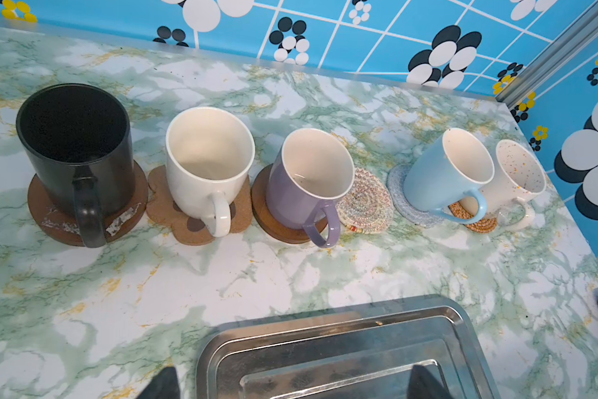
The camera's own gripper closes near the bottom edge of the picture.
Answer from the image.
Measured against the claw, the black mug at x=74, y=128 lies left.
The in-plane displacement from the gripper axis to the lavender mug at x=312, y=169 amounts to 3.2 cm to the right and 7.1 cm down.
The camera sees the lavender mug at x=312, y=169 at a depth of 41.8 cm.
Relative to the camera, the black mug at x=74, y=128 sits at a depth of 32.1 cm.
